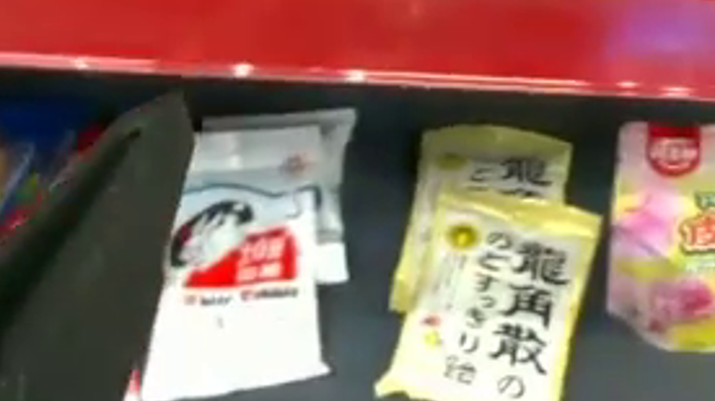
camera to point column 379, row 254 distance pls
About 71.3 cm

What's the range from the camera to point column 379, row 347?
About 66.4 cm

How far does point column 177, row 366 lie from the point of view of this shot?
About 66.8 cm

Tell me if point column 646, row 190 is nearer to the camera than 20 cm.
No

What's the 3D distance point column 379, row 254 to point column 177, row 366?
About 17.9 cm

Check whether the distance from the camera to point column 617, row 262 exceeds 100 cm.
No

